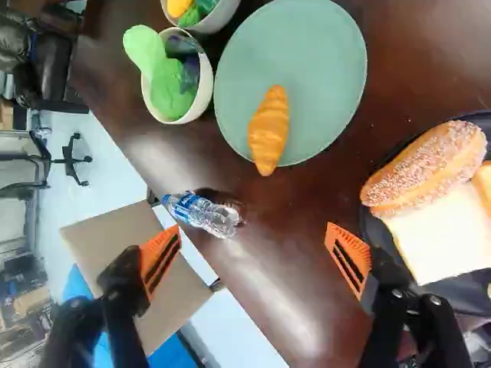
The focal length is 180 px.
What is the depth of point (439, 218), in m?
0.22
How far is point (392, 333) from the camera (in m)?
0.08
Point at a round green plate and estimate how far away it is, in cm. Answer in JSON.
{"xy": [301, 45], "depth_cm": 28.1}
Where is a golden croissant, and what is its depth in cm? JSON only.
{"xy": [268, 126], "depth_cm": 27.9}
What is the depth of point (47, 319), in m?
3.96
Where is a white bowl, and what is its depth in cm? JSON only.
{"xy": [205, 86], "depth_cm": 32.8}
